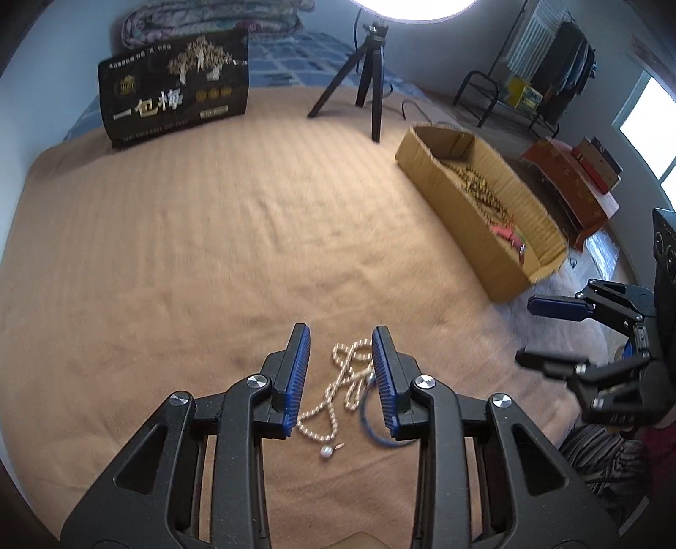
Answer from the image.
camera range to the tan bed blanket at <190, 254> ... 8.5 in.
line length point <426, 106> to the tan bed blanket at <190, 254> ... 25.2 in.
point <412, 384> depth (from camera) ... 3.0 in.
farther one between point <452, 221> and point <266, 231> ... Point <452, 221>.
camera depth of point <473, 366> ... 8.7 in.
